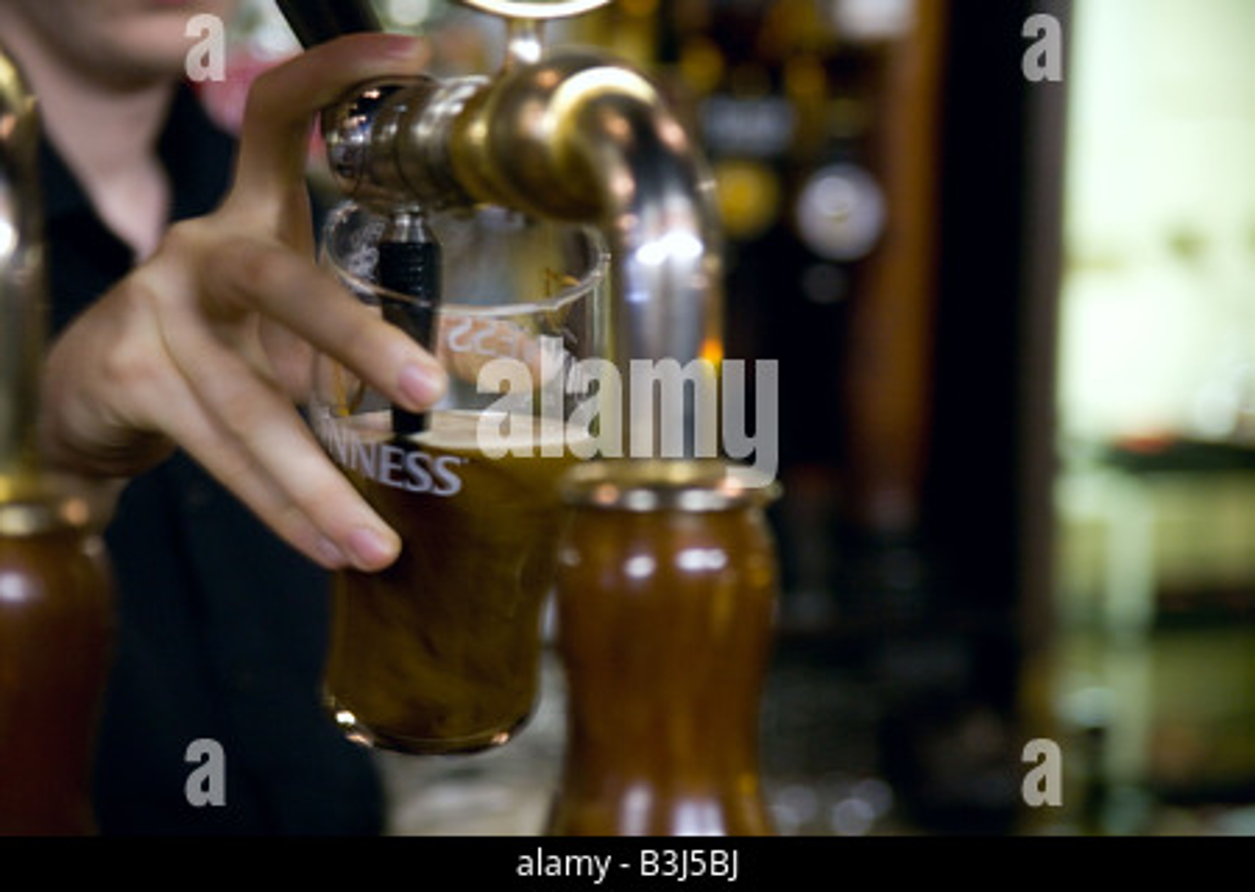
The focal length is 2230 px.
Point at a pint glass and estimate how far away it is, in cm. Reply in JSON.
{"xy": [461, 480], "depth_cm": 64.7}
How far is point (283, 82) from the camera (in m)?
0.671
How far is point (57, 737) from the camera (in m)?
0.547
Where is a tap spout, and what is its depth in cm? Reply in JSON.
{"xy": [634, 204], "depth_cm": 50.6}
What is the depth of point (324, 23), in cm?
65.1
